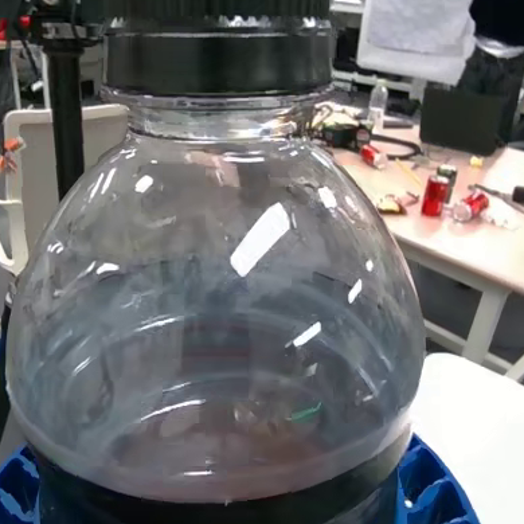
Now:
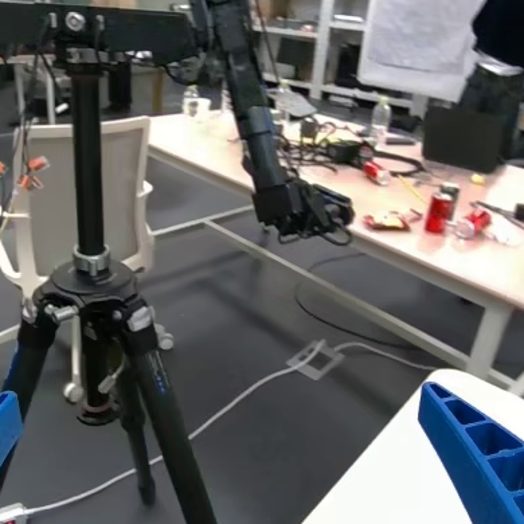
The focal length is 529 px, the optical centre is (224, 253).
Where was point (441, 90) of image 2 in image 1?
[440, 73]
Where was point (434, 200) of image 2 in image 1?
[431, 183]
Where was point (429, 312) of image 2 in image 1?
[427, 296]
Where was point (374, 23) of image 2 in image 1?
[372, 5]
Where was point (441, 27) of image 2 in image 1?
[441, 9]
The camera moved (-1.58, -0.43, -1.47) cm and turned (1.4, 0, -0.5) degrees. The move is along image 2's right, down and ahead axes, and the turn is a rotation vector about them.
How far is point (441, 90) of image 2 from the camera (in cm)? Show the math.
In image 1: (440, 73)
Lens distortion: small
Corrected for the turn = (440, 73) rotated by (-1.4, 0, 0.5) degrees = (440, 89)
Disparity in x = 440 - 441 = -1 px, too small to triangulate
Depth by eye ≈ 557.4 cm
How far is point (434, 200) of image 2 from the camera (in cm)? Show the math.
In image 1: (431, 183)
Lens distortion: small
Corrected for the turn = (431, 183) rotated by (-1.4, 0, 0.5) degrees = (431, 198)
Disparity in x = 431 - 434 = -3 px, too small to triangulate
Depth by eye ≈ 137.6 cm
